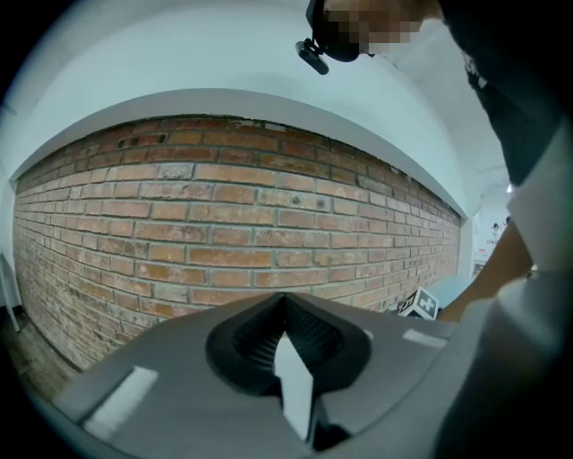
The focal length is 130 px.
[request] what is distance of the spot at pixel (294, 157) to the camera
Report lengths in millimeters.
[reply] Close to 380 millimeters.
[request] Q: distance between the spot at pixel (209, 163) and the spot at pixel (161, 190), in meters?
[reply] Approximately 0.149 meters.
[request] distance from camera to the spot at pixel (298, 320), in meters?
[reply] About 0.083 meters.
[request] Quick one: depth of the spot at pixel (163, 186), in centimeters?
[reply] Its depth is about 28.0 centimeters.
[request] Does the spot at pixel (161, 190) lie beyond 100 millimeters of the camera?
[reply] yes
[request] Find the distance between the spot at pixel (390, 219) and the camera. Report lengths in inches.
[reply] Estimated at 19.6 inches.
